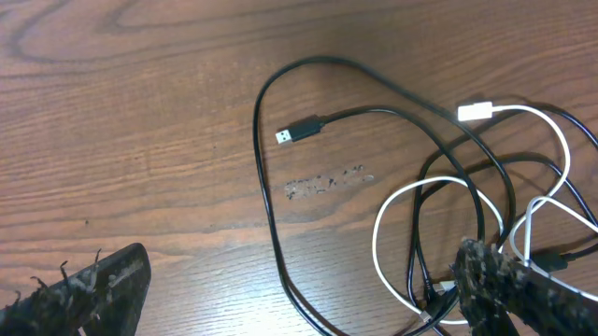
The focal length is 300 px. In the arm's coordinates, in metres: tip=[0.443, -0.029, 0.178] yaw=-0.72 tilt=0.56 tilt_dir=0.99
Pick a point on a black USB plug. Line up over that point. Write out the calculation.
Black USB plug: pixel (308, 126)
Where the gripper would land: (313, 229)
Gap right in the image ~ -0.004 m
Gap up in the image ~ 0.095 m
Image right, in the arm's axes = (cos(yaw), sin(yaw)) = (cos(-0.72), sin(-0.72)) = (0.752, -0.659)
Image up, in the arm's axes = (-sin(yaw), cos(yaw)) = (0.659, 0.752)
Move = gap right * image right + gap up * image up = -0.004 * (0.752, -0.659) + 0.095 * (0.659, 0.752) = (0.060, 0.074) m
New position = tip + move = (0.443, -0.029) + (0.060, 0.074) = (0.503, 0.045) m
Length of the move = sqrt(0.060**2 + 0.074**2) = 0.095 m
Lined up before the move (within 0.02 m)? 0.095 >= 0.02, so no
